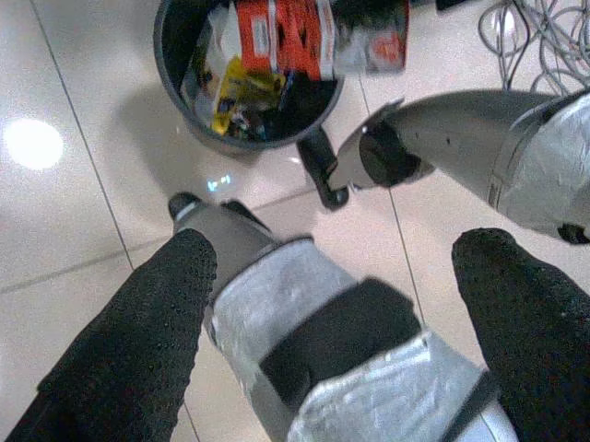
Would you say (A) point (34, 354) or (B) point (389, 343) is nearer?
(B) point (389, 343)

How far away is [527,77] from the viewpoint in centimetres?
91.7

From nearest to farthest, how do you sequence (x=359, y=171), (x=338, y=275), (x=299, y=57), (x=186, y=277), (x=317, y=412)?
(x=186, y=277), (x=317, y=412), (x=338, y=275), (x=299, y=57), (x=359, y=171)

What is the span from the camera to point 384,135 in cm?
43.4

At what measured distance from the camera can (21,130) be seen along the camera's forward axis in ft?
1.965

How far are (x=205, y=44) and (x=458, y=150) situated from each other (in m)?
0.424

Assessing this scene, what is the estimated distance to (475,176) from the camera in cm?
31.2

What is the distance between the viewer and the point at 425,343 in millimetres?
154

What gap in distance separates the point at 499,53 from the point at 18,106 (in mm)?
1010

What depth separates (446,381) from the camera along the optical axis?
14.2 centimetres

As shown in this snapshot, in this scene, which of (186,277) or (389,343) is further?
(389,343)

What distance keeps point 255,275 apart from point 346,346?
6.5 centimetres

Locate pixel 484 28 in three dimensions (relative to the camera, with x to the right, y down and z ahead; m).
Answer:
(0.440, -0.457, 0.866)

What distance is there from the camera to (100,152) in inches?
25.09

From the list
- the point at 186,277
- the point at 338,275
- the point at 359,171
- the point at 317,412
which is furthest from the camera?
the point at 359,171

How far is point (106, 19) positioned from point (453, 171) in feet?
2.042

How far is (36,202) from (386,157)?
0.578m

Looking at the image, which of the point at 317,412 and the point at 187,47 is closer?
the point at 317,412

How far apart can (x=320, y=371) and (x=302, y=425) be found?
21mm

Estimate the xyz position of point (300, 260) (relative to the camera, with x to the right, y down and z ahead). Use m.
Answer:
(0.001, 0.022, 0.201)

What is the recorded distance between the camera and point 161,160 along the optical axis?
0.666m

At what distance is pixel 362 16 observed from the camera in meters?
0.304

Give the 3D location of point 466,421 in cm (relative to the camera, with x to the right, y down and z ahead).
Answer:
(5.9, 7.1, 12.9)
